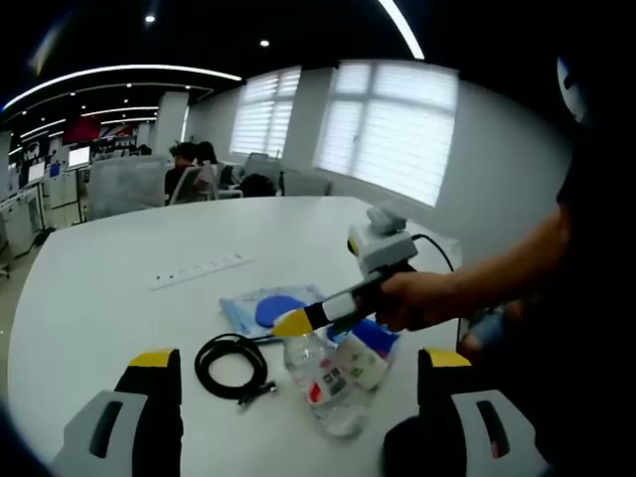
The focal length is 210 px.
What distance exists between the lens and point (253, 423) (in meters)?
0.195

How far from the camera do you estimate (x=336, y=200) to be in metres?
1.392

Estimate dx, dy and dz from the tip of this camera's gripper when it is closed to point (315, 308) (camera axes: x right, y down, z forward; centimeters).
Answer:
(0.8, 0.2, 6.7)

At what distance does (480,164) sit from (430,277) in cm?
209.7

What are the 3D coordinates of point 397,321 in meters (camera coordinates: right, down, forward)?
(0.098, 0.077, 0.210)

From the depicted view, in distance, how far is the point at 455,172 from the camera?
157.0cm

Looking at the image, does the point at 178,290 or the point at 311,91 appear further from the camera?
the point at 311,91

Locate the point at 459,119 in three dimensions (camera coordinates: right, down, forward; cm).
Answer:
(149.0, -131.2, 137.3)

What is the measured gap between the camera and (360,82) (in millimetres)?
1912

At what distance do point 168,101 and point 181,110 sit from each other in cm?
45.5

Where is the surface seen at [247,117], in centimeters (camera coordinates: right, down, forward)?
(-118.8, -257.9, 333.6)

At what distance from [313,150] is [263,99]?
1.650 m

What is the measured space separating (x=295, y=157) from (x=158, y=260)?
8.947 ft

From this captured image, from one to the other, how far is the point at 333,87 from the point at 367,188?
4.870ft

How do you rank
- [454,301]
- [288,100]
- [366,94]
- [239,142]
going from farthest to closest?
[239,142], [288,100], [366,94], [454,301]

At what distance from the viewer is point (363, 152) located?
2.181 m

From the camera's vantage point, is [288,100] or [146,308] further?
[288,100]

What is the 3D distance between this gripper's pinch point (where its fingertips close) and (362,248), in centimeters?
13.1

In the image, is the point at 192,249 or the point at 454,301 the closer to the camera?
the point at 454,301

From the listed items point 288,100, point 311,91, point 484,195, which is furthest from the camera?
point 288,100

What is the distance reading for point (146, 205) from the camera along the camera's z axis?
793mm

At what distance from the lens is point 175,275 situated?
410 millimetres

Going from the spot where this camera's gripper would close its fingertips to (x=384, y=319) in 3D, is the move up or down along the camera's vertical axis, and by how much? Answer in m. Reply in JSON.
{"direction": "down", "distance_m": 0.028}

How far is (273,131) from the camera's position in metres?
2.993

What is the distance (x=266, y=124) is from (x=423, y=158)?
258.6 cm

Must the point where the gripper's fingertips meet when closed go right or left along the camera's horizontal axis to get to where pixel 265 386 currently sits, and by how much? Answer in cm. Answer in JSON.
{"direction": "left", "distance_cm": 5.9}

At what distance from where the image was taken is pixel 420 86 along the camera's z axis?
1.501 meters
